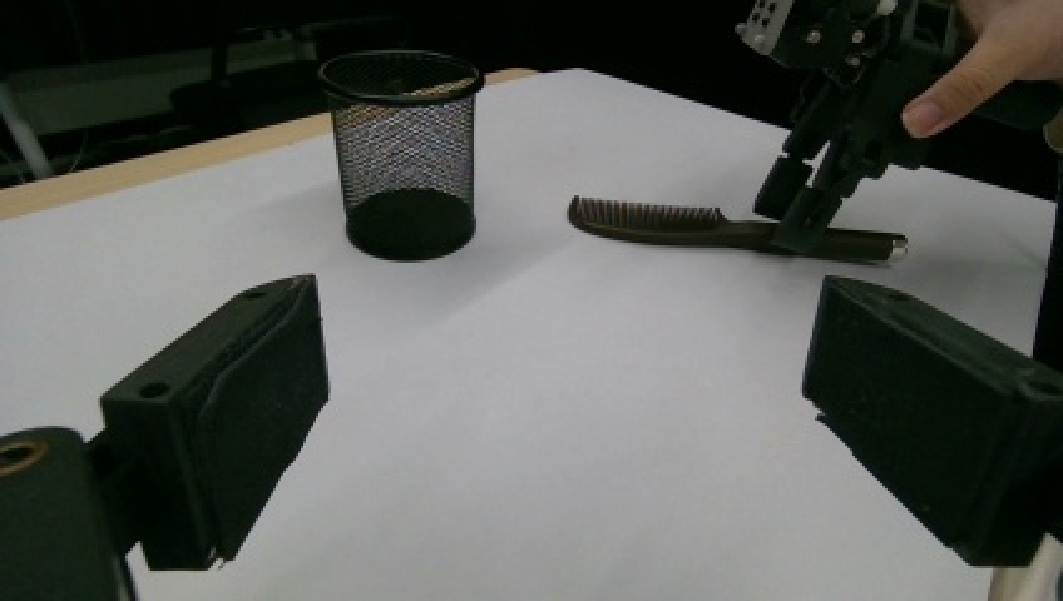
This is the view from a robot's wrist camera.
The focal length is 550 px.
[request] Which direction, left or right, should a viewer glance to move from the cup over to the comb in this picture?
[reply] Right
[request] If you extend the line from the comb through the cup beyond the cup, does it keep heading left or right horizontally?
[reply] Left
